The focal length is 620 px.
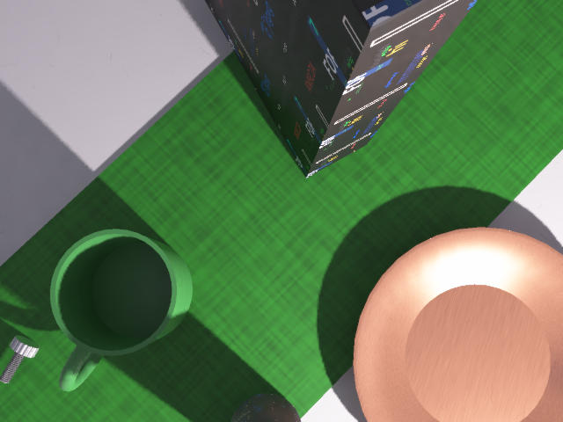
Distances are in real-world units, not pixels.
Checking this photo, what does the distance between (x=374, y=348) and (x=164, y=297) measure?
159 millimetres

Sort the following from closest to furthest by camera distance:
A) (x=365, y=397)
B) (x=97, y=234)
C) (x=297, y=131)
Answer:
(x=97, y=234) < (x=297, y=131) < (x=365, y=397)

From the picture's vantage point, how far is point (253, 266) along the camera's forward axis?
1.535 ft

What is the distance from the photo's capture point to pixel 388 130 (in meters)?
0.484

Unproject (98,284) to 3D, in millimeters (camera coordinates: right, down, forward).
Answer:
(-137, 55, 458)

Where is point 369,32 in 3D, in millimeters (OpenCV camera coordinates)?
(28, -58, 199)

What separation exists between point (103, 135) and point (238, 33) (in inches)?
5.41

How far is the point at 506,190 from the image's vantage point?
48.1cm

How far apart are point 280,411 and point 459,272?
173 millimetres

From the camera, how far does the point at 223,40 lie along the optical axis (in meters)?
0.490

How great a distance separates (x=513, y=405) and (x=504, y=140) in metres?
0.203

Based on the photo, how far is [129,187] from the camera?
47.2 cm

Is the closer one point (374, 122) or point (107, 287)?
point (374, 122)

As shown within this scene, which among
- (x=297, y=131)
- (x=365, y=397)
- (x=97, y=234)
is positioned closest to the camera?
(x=97, y=234)

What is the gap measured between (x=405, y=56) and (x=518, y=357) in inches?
11.66

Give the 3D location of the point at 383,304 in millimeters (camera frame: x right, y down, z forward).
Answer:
(75, 69, 450)

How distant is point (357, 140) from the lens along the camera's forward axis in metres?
0.427

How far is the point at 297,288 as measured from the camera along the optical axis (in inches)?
18.38

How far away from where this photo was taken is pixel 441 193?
47.9 cm

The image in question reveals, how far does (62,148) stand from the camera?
47.6 cm

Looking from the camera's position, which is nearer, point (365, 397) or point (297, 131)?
point (297, 131)

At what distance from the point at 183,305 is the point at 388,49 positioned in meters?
0.250
